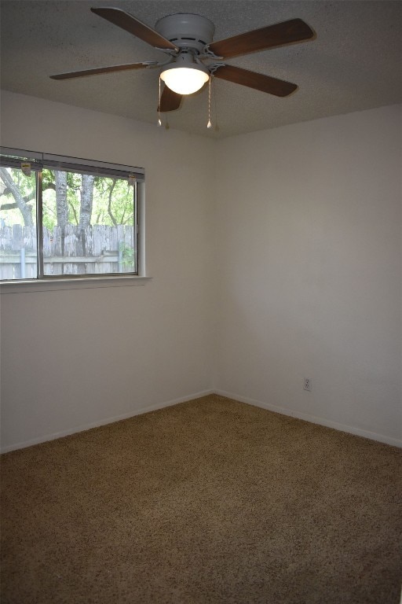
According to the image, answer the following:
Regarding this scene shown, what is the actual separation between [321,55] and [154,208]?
198 cm

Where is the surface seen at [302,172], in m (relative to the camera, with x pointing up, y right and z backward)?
(1.04, 0.82, -4.10)

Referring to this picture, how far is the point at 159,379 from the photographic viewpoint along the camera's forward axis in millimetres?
4441

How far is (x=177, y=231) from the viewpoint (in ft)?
14.7

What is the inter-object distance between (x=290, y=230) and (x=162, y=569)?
9.18 feet

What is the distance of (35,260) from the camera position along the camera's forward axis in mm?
3645

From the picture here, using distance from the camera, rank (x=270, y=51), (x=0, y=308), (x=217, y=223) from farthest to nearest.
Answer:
(x=217, y=223)
(x=0, y=308)
(x=270, y=51)

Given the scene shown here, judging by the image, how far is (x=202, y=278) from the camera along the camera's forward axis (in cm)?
475

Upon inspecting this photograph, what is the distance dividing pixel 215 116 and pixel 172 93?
48.3 inches

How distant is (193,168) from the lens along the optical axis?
179 inches

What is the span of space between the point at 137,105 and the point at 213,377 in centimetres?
256

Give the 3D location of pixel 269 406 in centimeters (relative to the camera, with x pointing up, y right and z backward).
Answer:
(-92, 60, -446)

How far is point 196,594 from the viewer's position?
2.13 metres

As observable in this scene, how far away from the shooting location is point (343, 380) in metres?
3.95

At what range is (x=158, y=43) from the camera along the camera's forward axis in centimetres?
206

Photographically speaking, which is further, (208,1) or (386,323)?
(386,323)

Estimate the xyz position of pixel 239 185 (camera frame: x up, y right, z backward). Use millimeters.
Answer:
(1044, 350, -4570)

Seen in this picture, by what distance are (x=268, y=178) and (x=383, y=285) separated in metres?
1.37

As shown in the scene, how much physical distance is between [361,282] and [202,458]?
173 centimetres

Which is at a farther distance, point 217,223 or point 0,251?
point 217,223

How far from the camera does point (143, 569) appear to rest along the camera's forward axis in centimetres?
229

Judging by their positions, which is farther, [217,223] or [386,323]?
[217,223]

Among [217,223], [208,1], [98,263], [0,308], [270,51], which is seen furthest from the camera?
[217,223]
